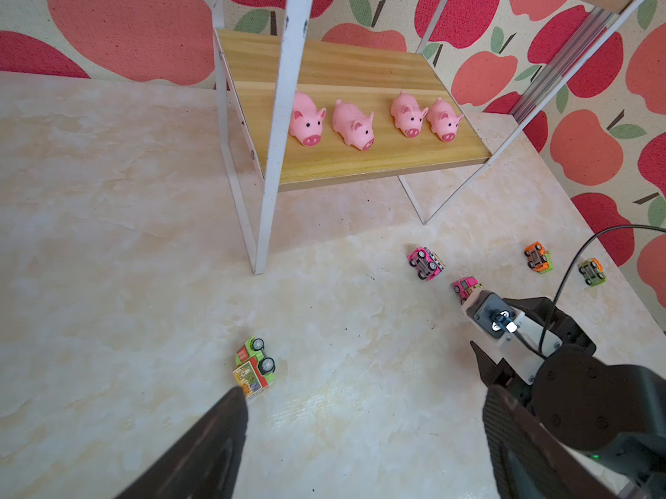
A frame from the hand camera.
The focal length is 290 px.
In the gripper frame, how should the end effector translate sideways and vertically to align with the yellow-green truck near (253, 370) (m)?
left 0.113 and down 0.155

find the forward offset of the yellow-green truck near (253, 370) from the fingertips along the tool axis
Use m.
0.137

